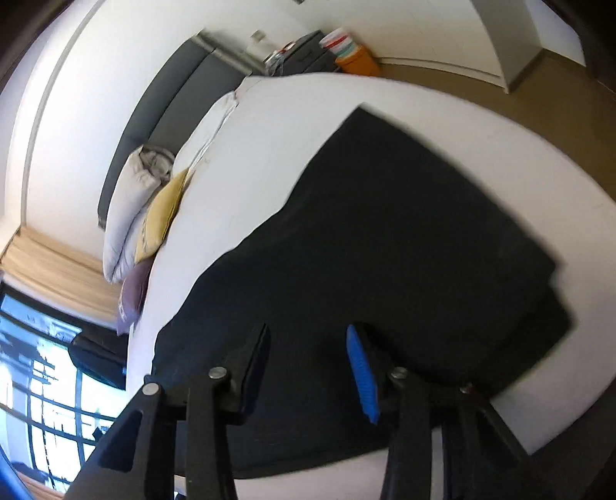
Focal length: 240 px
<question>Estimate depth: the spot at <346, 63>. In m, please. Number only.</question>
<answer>1.162</answer>
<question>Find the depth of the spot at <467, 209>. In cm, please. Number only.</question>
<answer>11.1</answer>
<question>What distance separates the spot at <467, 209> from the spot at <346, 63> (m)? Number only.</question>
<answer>1.713</answer>
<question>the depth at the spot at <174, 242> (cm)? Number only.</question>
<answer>71.0</answer>
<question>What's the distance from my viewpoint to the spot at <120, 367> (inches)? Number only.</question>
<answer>60.5</answer>
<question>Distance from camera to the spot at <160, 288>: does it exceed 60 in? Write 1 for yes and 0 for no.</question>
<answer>0</answer>
